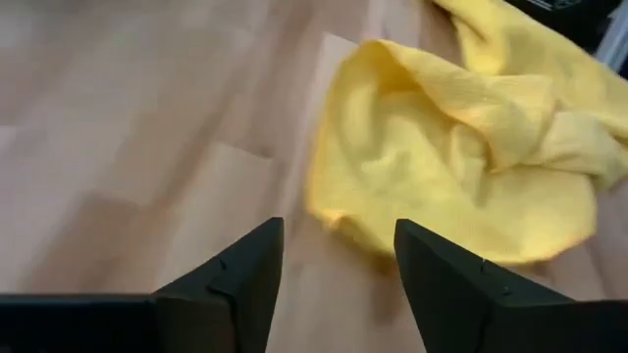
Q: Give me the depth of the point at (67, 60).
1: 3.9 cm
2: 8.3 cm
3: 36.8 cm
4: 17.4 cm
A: 4
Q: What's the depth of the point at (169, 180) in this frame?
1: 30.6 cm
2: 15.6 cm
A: 2
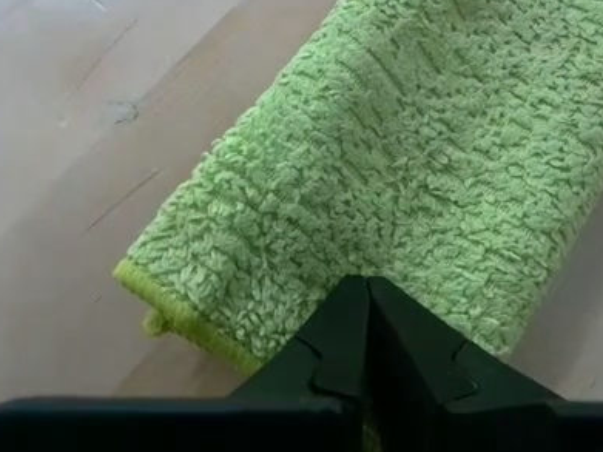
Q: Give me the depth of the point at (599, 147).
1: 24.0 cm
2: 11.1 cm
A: 2
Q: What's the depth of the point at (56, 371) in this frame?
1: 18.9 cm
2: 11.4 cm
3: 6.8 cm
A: 2
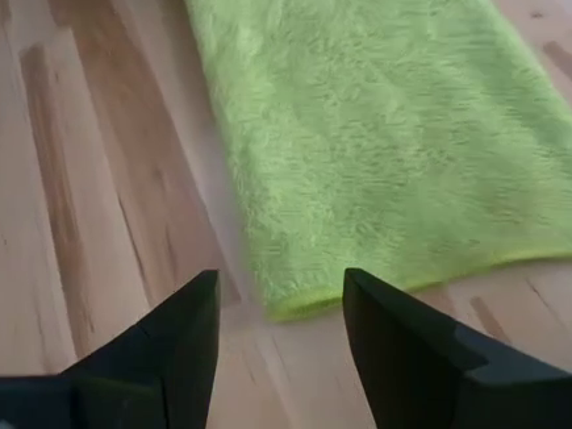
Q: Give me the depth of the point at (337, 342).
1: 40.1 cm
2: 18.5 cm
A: 2
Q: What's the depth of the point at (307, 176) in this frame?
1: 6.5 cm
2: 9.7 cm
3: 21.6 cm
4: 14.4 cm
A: 3
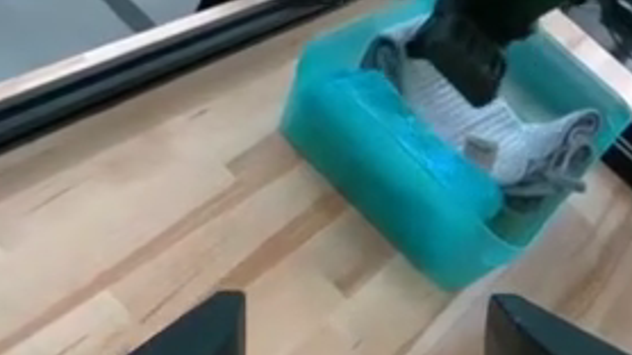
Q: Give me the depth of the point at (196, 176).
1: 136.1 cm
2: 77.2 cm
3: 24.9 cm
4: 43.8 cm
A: 4
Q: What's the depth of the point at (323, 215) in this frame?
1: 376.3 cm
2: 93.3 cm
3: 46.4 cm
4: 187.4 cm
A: 3
